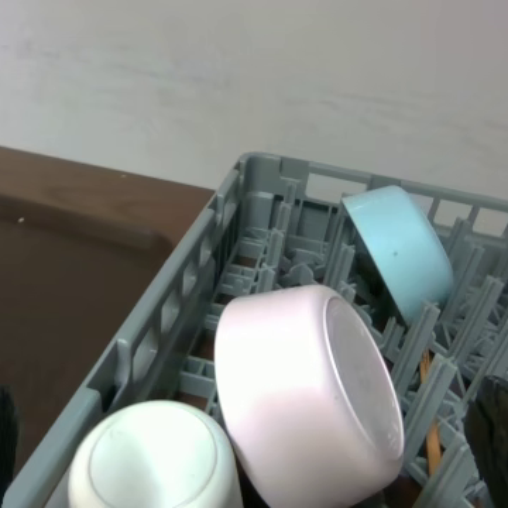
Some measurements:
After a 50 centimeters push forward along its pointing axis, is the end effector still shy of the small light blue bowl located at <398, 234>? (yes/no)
no
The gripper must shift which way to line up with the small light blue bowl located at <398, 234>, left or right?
Hmm, right.
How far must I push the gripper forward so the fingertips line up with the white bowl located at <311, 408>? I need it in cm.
Something like 7.4 centimeters.
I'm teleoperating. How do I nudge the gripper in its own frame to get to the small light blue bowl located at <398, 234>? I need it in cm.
It's 11.7 centimeters right, 5.6 centimeters down and 23.7 centimeters forward.
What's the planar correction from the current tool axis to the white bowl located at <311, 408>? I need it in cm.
In the end effector's frame, pointing the fingers straight at the white bowl located at <311, 408> calls for a shift of 3.1 centimeters right and 6.7 centimeters down.
